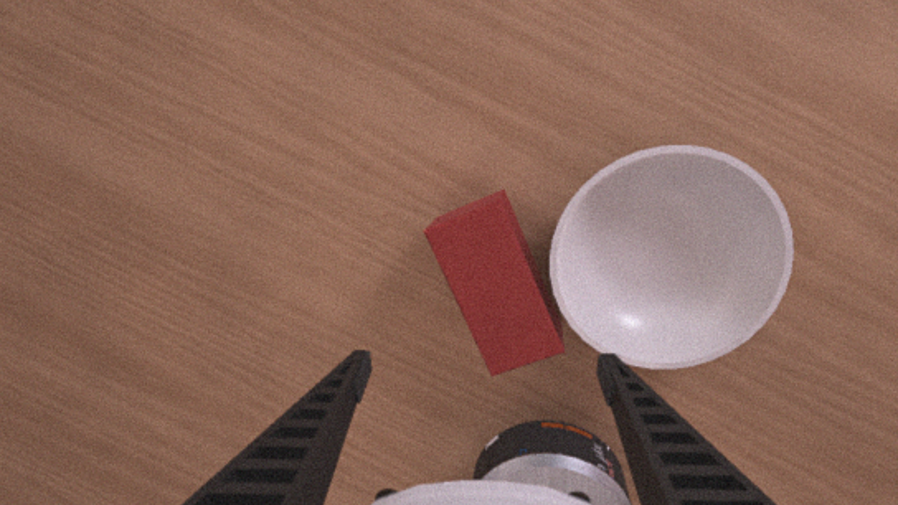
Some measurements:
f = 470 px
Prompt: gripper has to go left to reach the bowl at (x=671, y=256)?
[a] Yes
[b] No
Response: [b] No

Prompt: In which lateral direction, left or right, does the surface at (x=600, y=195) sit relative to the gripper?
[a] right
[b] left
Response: [a] right

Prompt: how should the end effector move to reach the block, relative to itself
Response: right 5 millimeters, up 2 millimeters, forward 54 millimeters

